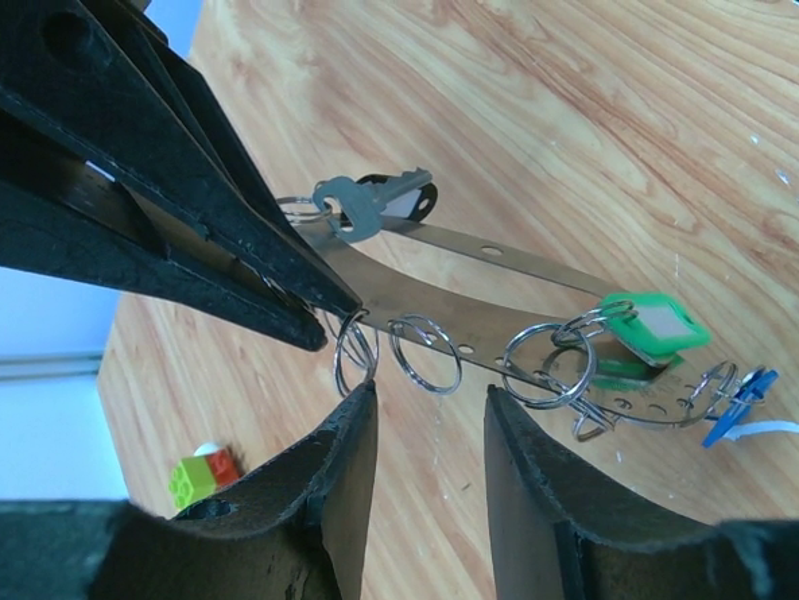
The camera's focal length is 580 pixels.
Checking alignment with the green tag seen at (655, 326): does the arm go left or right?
right

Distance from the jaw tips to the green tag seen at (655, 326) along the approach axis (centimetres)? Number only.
2.3

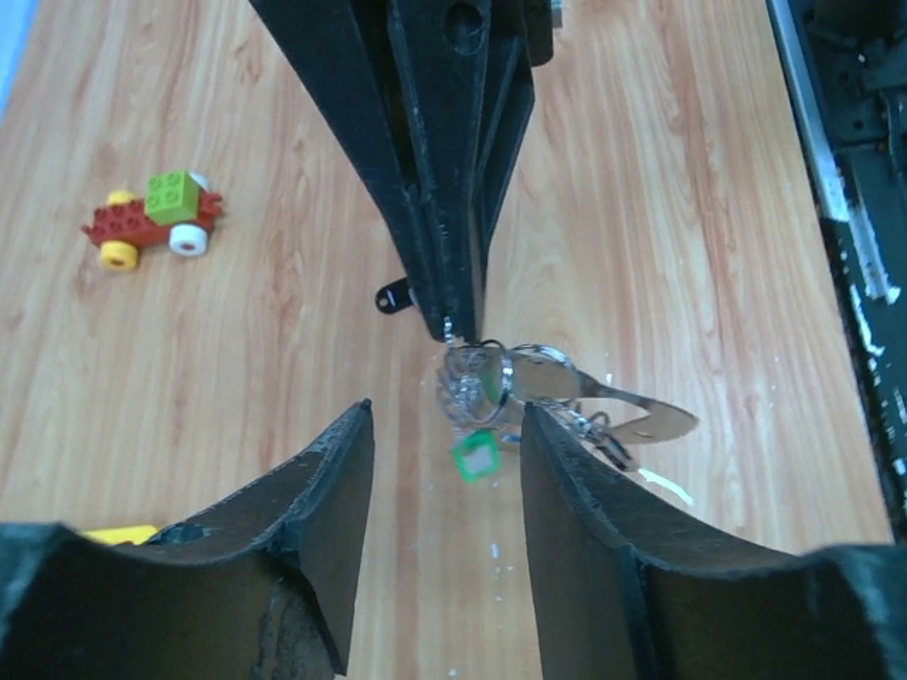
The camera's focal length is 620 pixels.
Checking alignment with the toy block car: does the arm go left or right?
left

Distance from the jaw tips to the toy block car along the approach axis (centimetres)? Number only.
28.6

